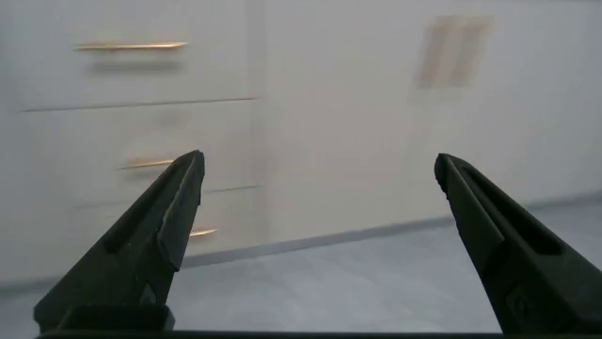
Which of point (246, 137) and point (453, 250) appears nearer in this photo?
point (246, 137)

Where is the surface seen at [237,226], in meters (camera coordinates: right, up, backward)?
(-0.162, -0.154, -0.819)

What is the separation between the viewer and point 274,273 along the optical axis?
910 millimetres

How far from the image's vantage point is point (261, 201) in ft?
2.58

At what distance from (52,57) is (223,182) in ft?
1.26

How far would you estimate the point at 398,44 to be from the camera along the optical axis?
621 mm

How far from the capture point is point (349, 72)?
63.3cm

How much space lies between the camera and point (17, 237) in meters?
0.68

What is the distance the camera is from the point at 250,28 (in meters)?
0.53

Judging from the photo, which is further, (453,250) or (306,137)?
(453,250)

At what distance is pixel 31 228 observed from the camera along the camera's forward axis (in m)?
0.67

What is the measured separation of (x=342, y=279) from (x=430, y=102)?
1.817ft

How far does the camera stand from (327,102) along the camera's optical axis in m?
0.66

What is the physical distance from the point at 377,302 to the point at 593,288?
2.877 feet

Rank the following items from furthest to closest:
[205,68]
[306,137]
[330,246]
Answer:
[330,246]
[306,137]
[205,68]

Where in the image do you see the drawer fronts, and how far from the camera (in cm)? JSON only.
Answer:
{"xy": [132, 100], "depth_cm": 55.4}

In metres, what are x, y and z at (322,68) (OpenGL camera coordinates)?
(0.049, 0.203, -0.610)

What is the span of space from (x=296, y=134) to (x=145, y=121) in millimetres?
310
